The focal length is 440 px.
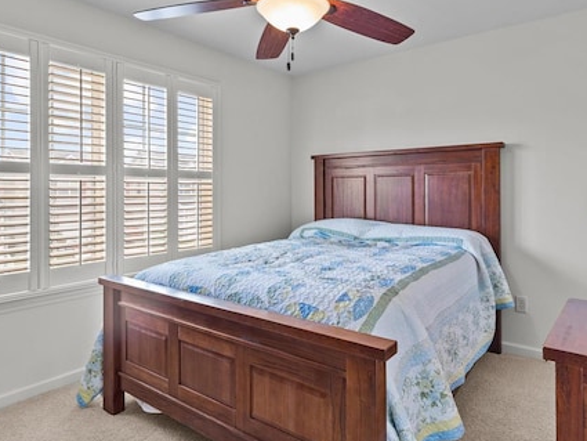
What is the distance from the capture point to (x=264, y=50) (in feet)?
8.37

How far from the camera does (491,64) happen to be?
3.35 metres

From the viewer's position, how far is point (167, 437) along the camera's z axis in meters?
2.25

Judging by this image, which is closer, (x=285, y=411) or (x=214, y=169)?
(x=285, y=411)

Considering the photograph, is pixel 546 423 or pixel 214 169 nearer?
pixel 546 423

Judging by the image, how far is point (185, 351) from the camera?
2114mm

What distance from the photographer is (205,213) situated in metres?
3.70

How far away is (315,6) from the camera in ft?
6.10

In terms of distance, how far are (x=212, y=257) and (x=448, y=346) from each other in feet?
4.65

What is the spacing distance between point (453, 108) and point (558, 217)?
115cm

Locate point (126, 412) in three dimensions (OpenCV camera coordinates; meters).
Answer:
(-0.93, 1.06, 2.48)

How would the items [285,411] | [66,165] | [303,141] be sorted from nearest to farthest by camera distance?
[285,411] → [66,165] → [303,141]

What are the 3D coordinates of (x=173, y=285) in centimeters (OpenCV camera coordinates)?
(-63, 33, 229)

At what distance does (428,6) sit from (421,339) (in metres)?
2.23

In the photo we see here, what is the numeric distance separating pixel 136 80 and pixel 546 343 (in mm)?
2938

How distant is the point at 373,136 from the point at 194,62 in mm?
1727

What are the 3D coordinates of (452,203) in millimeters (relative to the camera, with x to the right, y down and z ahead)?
(1270, -139, 3491)

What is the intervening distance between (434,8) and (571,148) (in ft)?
4.52

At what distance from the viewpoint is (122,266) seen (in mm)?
3118

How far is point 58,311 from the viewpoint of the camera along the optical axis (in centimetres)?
282

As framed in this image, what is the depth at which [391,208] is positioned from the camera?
383cm

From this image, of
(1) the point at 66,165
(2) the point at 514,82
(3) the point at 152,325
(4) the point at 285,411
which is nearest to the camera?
(4) the point at 285,411

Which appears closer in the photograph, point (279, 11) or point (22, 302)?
point (279, 11)
